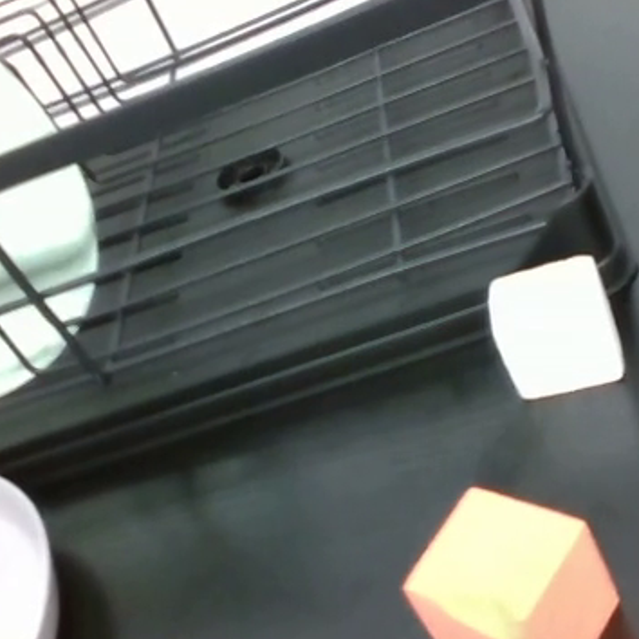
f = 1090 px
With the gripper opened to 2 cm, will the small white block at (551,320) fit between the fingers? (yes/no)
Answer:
No
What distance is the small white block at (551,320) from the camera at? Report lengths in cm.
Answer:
35.9
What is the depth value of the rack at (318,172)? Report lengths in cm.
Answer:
53.4
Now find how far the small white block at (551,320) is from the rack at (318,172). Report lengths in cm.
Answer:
20.7
